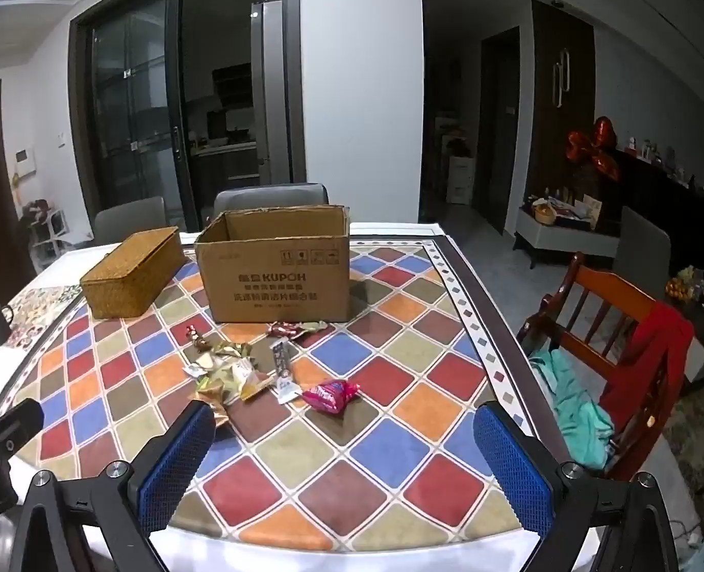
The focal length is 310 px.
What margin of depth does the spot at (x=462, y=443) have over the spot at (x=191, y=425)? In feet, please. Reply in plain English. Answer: Subtracting the depth of the spot at (x=191, y=425) from that of the spot at (x=462, y=443) gives 0.7 ft.
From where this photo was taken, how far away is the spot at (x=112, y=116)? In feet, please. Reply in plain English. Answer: As far as I can tell, the spot at (x=112, y=116) is 4.4 ft from the camera.
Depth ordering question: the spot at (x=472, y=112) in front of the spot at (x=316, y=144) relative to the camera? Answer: No
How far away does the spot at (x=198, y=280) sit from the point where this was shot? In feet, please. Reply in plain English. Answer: In camera coordinates, the spot at (x=198, y=280) has a depth of 2.1 ft.
